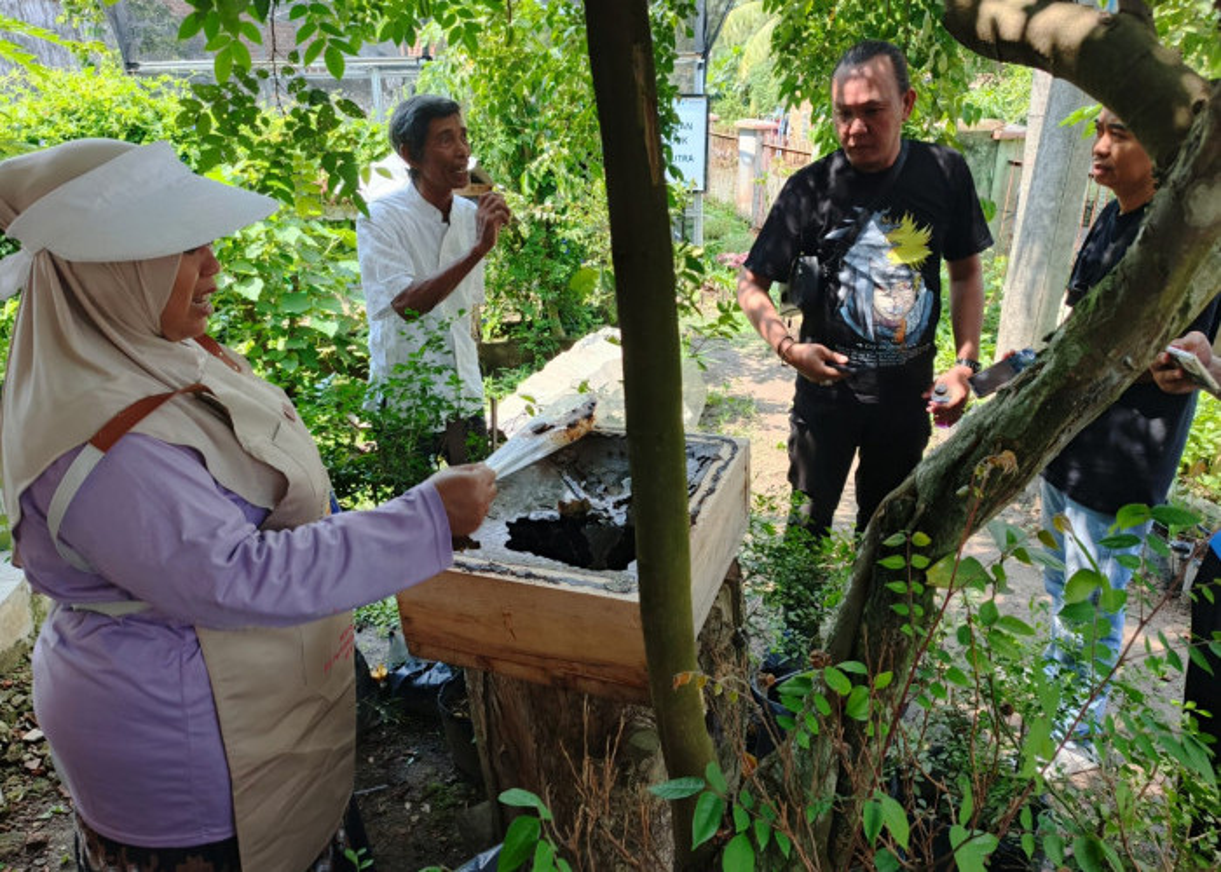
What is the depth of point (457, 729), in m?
2.803
